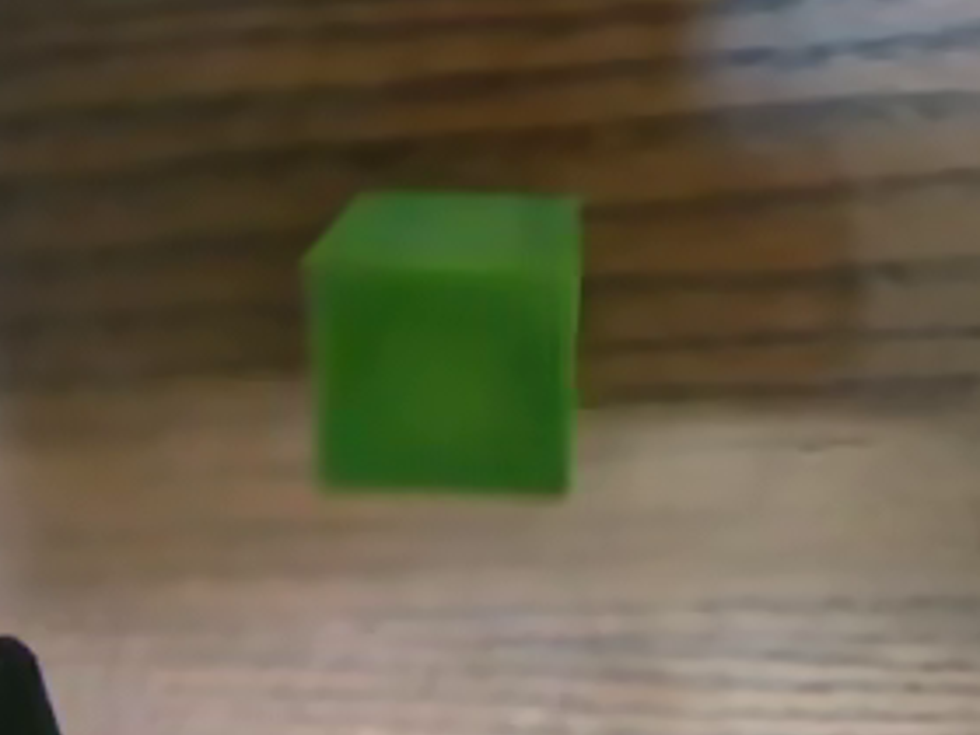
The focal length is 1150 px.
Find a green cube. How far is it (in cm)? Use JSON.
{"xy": [439, 271], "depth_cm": 11.1}
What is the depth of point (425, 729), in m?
0.16
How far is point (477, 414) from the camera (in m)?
0.12
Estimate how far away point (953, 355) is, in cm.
14.2
